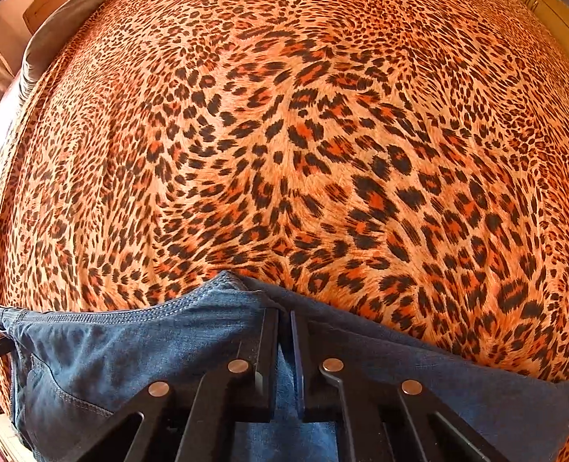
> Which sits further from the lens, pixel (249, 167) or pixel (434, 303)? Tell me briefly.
I'd go with pixel (249, 167).
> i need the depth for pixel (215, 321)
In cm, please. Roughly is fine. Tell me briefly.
Its depth is about 13 cm.
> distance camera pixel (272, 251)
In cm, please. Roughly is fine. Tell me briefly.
The camera is 15 cm from pixel (272, 251).
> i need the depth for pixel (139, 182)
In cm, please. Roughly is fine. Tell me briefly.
About 17 cm.
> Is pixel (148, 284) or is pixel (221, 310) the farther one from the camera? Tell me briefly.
The farther one is pixel (148, 284).
